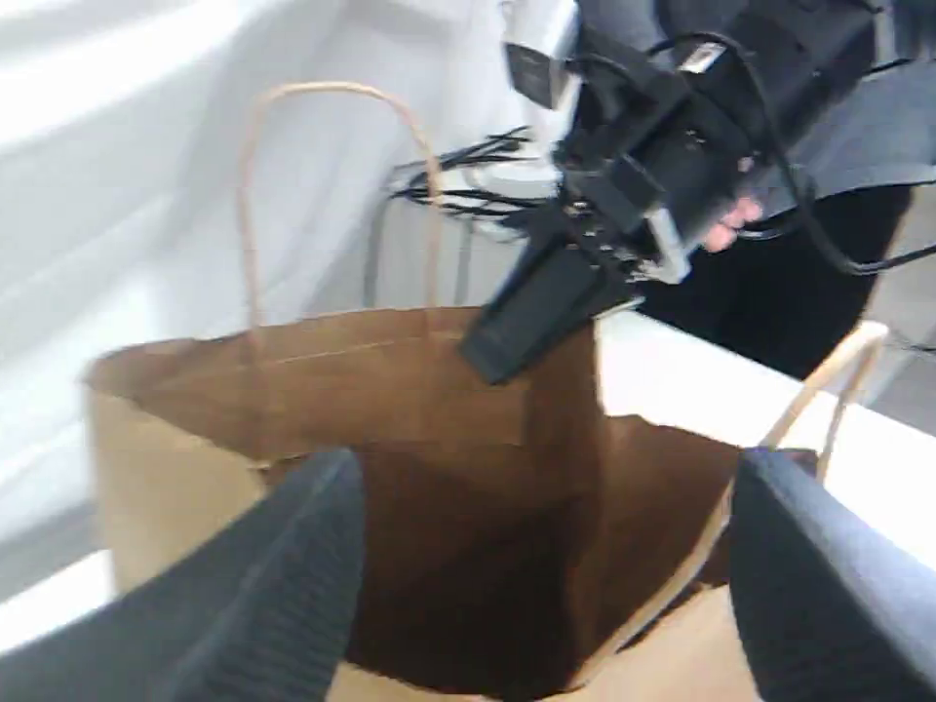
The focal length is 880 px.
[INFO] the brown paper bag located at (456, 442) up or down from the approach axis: down
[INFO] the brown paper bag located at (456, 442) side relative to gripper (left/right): left
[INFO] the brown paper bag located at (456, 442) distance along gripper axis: 25.7cm
